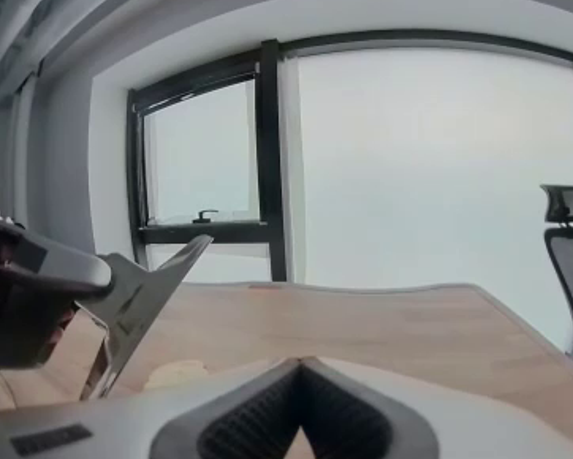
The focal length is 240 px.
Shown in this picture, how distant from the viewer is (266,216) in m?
1.07

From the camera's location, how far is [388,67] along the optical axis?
2.994 ft

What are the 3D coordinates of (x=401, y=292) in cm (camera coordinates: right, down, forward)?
(33.7, 18.3, 64.3)

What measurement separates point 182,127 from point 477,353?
151.4 centimetres

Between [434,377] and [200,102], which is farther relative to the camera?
[200,102]

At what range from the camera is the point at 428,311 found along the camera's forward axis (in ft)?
1.66

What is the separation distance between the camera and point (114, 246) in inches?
46.19

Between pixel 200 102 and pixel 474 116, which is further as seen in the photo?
pixel 200 102

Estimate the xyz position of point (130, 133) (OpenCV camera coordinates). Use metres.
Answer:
(-0.933, -0.578, 1.245)

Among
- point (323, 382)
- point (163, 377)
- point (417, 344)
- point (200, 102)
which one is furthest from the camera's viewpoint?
point (200, 102)

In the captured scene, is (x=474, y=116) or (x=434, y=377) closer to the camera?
(x=434, y=377)

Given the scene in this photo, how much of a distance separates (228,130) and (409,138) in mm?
861

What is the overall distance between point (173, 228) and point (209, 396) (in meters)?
1.34

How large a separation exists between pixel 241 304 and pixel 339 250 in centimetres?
58.8

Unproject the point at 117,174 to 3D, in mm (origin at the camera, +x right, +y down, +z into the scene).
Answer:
(-964, -318, 1200)

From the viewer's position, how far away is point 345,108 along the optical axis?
3.274ft

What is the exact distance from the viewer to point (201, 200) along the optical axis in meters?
1.26

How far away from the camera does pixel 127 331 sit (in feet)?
0.46

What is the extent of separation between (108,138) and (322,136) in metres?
1.17

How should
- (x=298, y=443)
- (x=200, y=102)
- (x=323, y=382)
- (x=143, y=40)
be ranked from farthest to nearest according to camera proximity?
(x=200, y=102)
(x=143, y=40)
(x=298, y=443)
(x=323, y=382)

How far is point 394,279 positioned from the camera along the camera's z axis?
1025mm

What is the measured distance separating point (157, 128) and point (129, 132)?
17.9 centimetres

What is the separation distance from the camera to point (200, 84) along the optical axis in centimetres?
112.0
